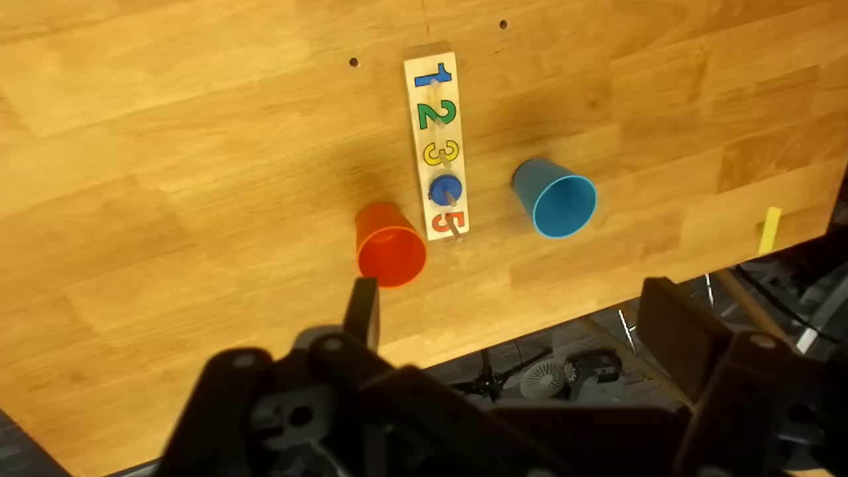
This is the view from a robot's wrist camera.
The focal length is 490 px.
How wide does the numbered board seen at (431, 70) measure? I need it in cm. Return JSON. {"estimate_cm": 5.5}
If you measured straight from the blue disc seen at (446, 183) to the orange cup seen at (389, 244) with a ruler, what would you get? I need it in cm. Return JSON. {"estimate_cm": 10.6}
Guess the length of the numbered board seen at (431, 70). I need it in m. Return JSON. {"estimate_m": 0.215}
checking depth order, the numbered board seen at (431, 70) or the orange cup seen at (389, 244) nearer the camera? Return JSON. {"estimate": "numbered board"}
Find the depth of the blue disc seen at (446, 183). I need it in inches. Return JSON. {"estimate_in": 22.0}
